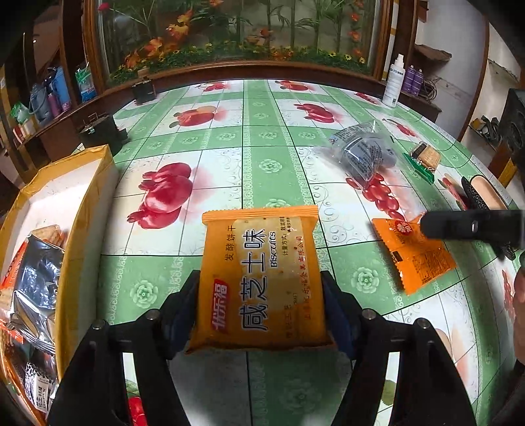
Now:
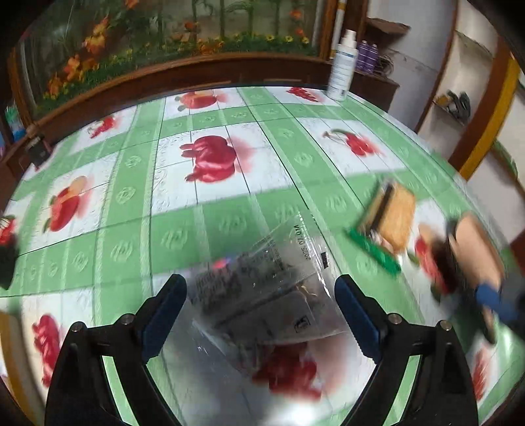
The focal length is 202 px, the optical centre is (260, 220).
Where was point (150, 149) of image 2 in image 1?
[270, 101]
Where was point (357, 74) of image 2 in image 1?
[405, 95]
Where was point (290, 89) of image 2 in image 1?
[356, 93]
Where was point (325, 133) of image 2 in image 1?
[383, 119]
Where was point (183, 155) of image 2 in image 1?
[297, 108]
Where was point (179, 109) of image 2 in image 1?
[281, 87]
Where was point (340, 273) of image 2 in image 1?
[400, 170]
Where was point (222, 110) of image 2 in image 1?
[314, 94]
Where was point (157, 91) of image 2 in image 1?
hidden
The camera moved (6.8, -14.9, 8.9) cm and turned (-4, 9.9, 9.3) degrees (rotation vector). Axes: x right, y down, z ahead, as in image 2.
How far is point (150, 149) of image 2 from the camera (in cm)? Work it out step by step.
In image 1: (270, 101)
Lens distortion: too large to triangulate
Estimated depth ~ 22.3 cm
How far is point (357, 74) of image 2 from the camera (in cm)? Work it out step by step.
In image 1: (405, 95)
Lens distortion: too large to triangulate
Estimated depth ~ 87.3 cm
